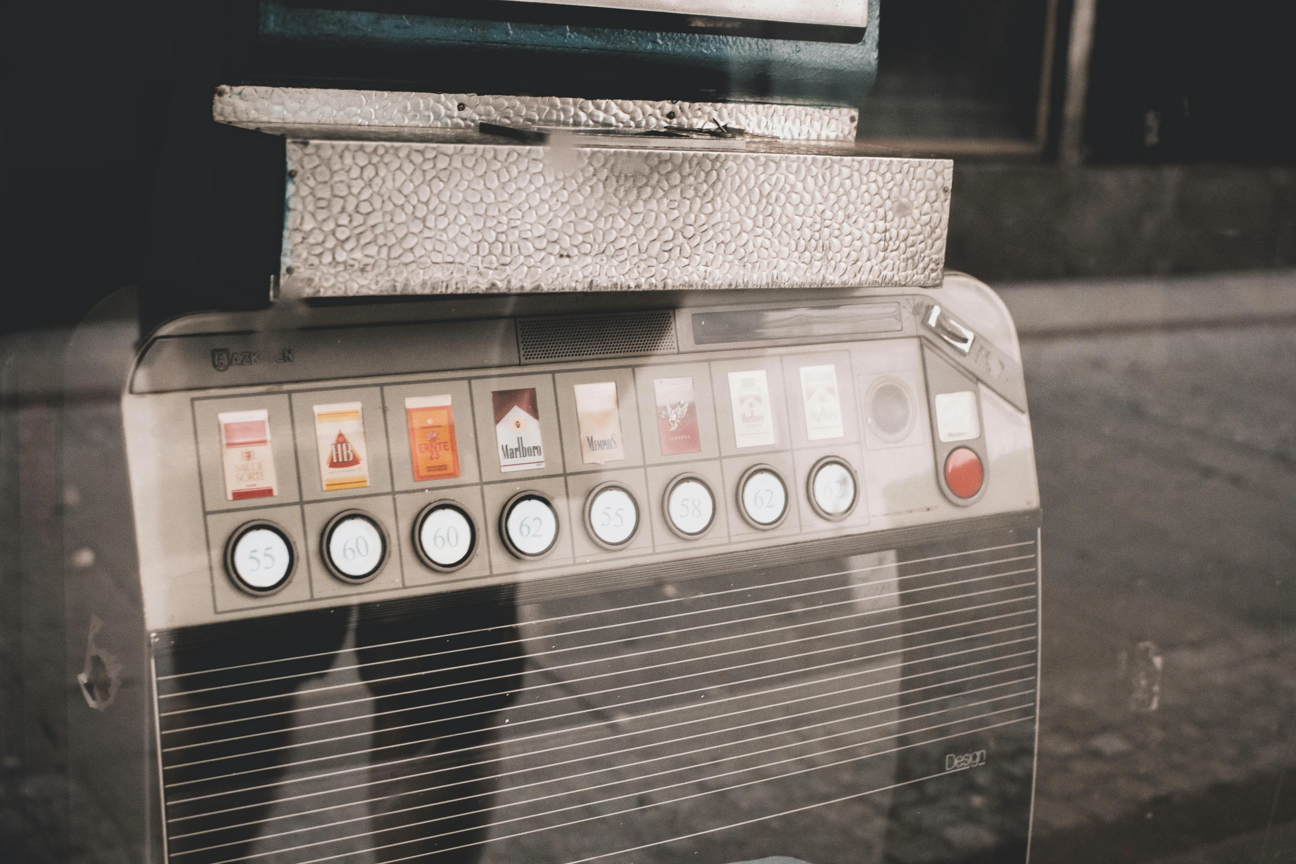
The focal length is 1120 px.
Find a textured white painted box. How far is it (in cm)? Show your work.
Pixel: (603, 218)
Endpoints: (287, 218), (945, 218)
Span in pixels = 945 - 287 = 658 px
Real span ≈ 49.2 cm
Depth = focal length · real span / span in pixels = 1120 · 49.2 / 658 = 83.7 cm
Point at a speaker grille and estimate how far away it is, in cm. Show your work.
Pixel: (596, 336)
Endpoints: (517, 341), (674, 332)
Span in pixels = √((674 - 517)² + (341 - 332)²) = 157 px
Real span ≈ 13.8 cm
Depth = focal length · real span / span in pixels = 1120 · 13.8 / 157 = 98.4 cm
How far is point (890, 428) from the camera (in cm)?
109.1
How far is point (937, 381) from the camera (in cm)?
111.6
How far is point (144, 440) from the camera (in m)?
0.865
